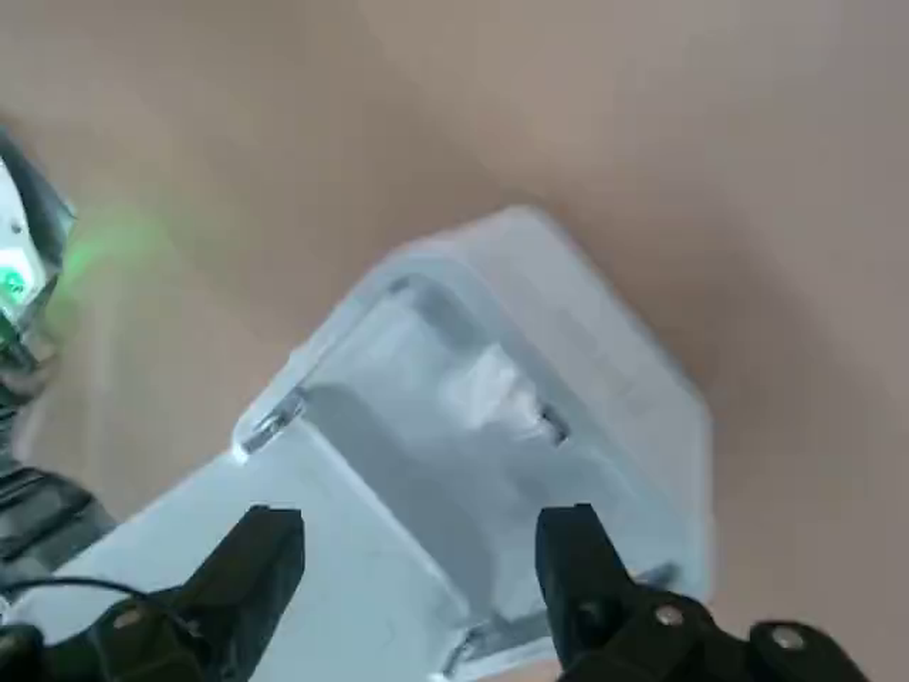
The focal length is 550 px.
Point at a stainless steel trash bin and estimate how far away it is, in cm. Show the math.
Pixel: (611, 370)
Opposite edges: (280, 369), (551, 650)
Apparent span = √((551 − 280)² + (650 − 369)²) = 390 px
True span ≈ 15.5 cm
Distance = focal length × true span ÷ apparent span = 550 × 15.5 ÷ 390 = 21.9 cm
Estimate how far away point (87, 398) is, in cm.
49.5
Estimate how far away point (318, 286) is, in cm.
34.1
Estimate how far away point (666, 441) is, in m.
0.202
